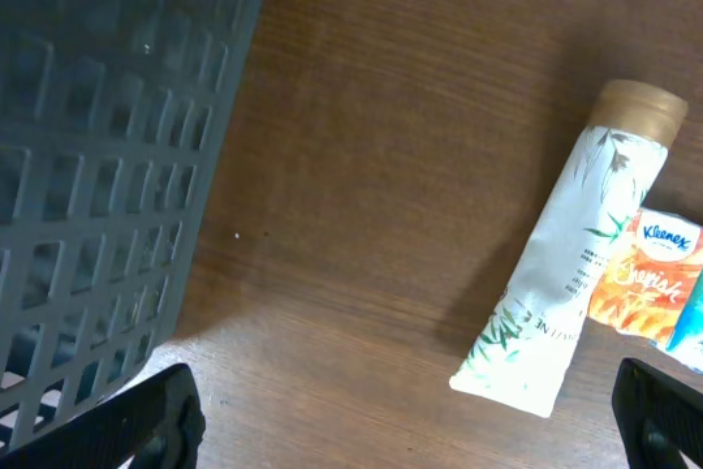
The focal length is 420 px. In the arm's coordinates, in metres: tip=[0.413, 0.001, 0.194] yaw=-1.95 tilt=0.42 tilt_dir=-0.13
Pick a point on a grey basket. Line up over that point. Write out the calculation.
Grey basket: pixel (116, 71)
Spot straight below the gripper: (438, 269)
Gap right in the picture ~ -0.129 m
Gap up in the picture ~ 0.096 m
Picture right, in the arm's axes = (cos(yaw), sin(yaw)) = (cos(-1.95), sin(-1.95)) = (-0.370, -0.929)
Picture up, in the arm's axes = (-sin(yaw), cos(yaw)) = (0.929, -0.370)
Move = gap right * picture right + gap up * picture up = -0.129 * (-0.370, -0.929) + 0.096 * (0.929, -0.370) = (0.137, 0.084) m
Target = tip + move = (0.413, 0.001) + (0.137, 0.084) = (0.550, 0.085) m
Length of the move = sqrt(0.137**2 + 0.084**2) = 0.161 m
Lined up already (within 0.02 m)? 0.161 >= 0.02, so no
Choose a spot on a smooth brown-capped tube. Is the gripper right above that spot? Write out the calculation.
Smooth brown-capped tube: pixel (637, 108)
Spot straight below the gripper: (438, 269)
Gap right in the picture ~ 0.110 m
Gap up in the picture ~ 0.099 m
Picture right, in the arm's axes = (cos(yaw), sin(yaw)) = (cos(-1.95), sin(-1.95)) = (-0.370, -0.929)
Picture up, in the arm's axes = (-sin(yaw), cos(yaw)) = (0.929, -0.370)
Move = gap right * picture right + gap up * picture up = 0.110 * (-0.370, -0.929) + 0.099 * (0.929, -0.370) = (0.051, -0.139) m
Target = tip + move = (0.413, 0.001) + (0.051, -0.139) = (0.464, -0.138) m
Length of the move = sqrt(0.051**2 + (-0.139)**2) = 0.148 m
Lined up (within 0.02 m)? 0.148 >= 0.02, so no
